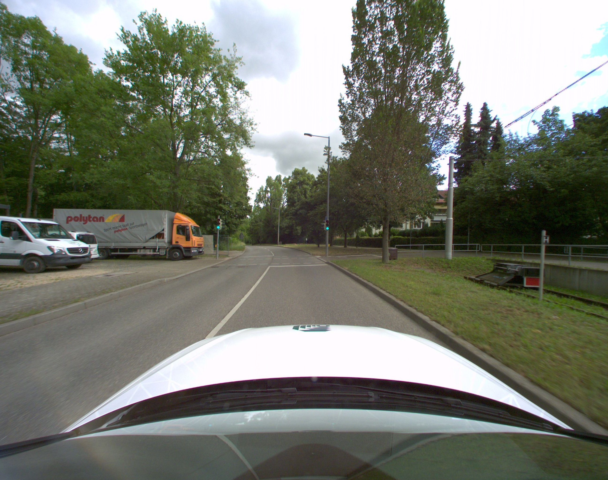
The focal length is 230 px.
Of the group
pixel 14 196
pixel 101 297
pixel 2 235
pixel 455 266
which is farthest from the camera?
pixel 14 196

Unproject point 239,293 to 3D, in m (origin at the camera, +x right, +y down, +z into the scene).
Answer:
(-2.01, 1.56, 6.62)

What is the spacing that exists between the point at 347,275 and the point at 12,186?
115 feet

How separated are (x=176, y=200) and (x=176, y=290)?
1557 cm

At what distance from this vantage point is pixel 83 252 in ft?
34.9

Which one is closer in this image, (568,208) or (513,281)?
(513,281)

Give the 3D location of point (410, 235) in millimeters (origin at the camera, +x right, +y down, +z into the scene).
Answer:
(13053, -380, 29037)

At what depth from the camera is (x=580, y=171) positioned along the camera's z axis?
1607 cm

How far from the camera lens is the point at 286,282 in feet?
26.8

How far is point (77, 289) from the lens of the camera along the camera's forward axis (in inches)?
255

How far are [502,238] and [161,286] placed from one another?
84.1 ft

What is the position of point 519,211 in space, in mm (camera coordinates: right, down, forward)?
(18080, -2273, 19458)

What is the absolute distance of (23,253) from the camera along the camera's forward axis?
933 centimetres

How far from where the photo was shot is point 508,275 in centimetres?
951

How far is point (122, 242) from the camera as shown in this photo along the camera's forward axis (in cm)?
1561

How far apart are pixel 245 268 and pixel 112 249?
10953 mm

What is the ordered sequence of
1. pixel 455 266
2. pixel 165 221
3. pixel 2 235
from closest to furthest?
pixel 2 235 → pixel 455 266 → pixel 165 221

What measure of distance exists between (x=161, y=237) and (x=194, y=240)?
2298mm

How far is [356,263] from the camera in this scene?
1248cm

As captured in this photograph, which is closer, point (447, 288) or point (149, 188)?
point (447, 288)

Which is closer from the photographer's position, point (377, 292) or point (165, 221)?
point (377, 292)

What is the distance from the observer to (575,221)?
18093 mm

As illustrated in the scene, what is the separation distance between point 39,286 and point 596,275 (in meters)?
18.7
